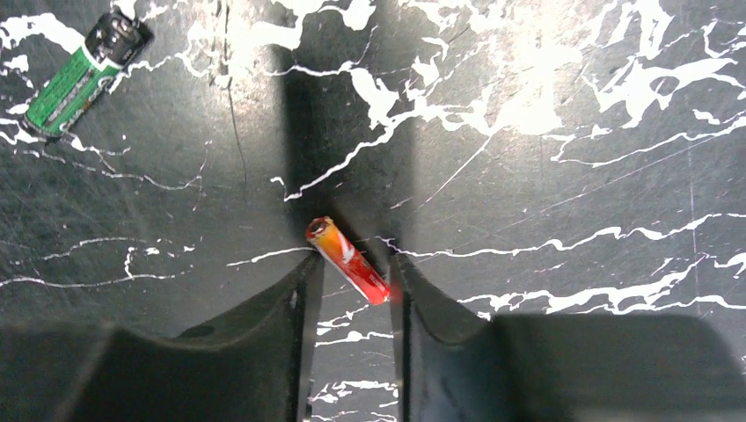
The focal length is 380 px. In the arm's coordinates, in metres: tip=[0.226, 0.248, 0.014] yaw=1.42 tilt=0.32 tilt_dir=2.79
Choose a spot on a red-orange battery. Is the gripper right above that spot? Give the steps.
Red-orange battery: pixel (325, 236)
Spot straight below the gripper: (353, 259)
Offset right in the image ≈ -0.009 m
Offset up in the image ≈ 0.016 m
Image right, in the arm's axes = (cos(yaw), sin(yaw)) = (cos(1.42), sin(1.42)) = (0.150, 0.989)
Image up, in the arm's axes = (-sin(yaw), cos(yaw)) = (-0.989, 0.150)
Move = offset right * image right + offset up * image up = -0.009 * (0.150, 0.989) + 0.016 * (-0.989, 0.150) = (-0.017, -0.007) m
Goal = tip + move = (0.226, 0.248) + (-0.017, -0.007) = (0.209, 0.241) m
Distance to move = sqrt((-0.017)^2 + (-0.007)^2) = 0.018 m
Lined up (within 0.02 m)? 0.018 < 0.02, so yes
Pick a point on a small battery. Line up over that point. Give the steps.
Small battery: pixel (117, 39)
Spot straight below the gripper: (353, 259)
Offset right in the image ≈ -0.059 m
Offset up in the image ≈ 0.080 m
Image right, in the arm's axes = (cos(yaw), sin(yaw)) = (cos(1.42), sin(1.42)) = (0.150, 0.989)
Image up, in the arm's axes = (-sin(yaw), cos(yaw)) = (-0.989, 0.150)
Move = offset right * image right + offset up * image up = -0.059 * (0.150, 0.989) + 0.080 * (-0.989, 0.150) = (-0.088, -0.046) m
Goal = tip + move = (0.226, 0.248) + (-0.088, -0.046) = (0.138, 0.202) m
Distance to move = sqrt((-0.088)^2 + (-0.046)^2) = 0.099 m
Lined up before moving (within 0.02 m)? 0.099 >= 0.02, so no
